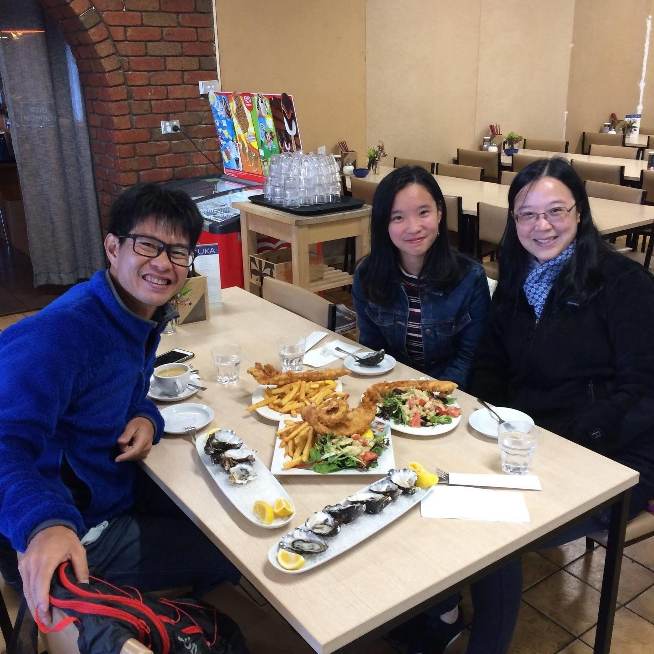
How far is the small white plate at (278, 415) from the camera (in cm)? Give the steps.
Edge pixels: (251, 400), (341, 391)
Physical size: about 22.9 cm
Size in the image = sqrt((341 - 251)^2 + (400 - 391)^2) = 90 px
Focal length: about 630 px
Depth = focal length * physical size / size in the image = 630 * 22.9 / 90 = 160.3 cm
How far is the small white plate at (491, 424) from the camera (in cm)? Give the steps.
Edge pixels: (468, 419), (533, 425)
Physical size: about 15.7 cm
Size in the image = sqrt((533 - 468)^2 + (425 - 419)^2) = 65 px
Depth = focal length * physical size / size in the image = 630 * 15.7 / 65 = 152.2 cm
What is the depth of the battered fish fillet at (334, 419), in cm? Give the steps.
Edge pixels: (301, 415), (375, 418)
Physical size: about 16.7 cm
Size in the image = sqrt((375 - 301)^2 + (418 - 415)^2) = 74 px
Depth = focal length * physical size / size in the image = 630 * 16.7 / 74 = 142.2 cm
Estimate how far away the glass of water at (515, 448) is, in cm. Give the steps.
Edge pixels: (517, 420), (517, 475)
Physical size: about 11.3 cm
Size in the image = 475 - 420 = 55 px
Depth = focal length * physical size / size in the image = 630 * 11.3 / 55 = 129.4 cm
